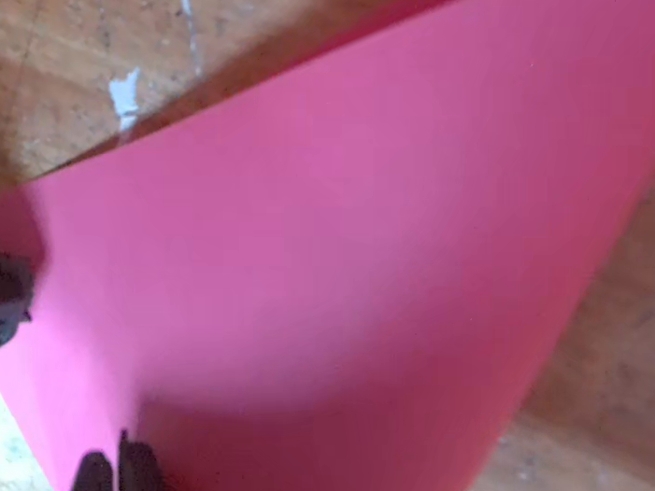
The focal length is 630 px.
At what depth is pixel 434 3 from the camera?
3.55 inches

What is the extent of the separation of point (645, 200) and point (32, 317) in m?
0.10

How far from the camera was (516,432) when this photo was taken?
113 mm

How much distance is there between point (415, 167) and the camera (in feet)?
0.31

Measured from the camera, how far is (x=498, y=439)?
0.372 ft

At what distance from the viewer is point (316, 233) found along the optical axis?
10.0 centimetres

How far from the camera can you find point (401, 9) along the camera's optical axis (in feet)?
0.30

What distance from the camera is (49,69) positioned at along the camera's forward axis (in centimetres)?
9.6

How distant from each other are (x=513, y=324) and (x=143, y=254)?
0.180ft

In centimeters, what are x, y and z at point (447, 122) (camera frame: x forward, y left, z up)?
(9.3, -1.5, 1.6)

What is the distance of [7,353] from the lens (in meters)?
0.12

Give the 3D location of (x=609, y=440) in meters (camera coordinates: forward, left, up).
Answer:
(0.112, -0.036, -0.024)

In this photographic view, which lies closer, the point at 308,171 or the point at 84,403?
the point at 308,171

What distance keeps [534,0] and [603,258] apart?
34 millimetres

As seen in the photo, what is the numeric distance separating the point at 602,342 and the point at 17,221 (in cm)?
9.2

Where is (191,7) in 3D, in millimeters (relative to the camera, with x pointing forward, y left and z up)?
(92, 20, 34)

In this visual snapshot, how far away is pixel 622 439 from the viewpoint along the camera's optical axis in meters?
0.11

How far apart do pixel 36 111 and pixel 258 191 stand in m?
0.04

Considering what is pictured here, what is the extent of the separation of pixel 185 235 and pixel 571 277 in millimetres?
54
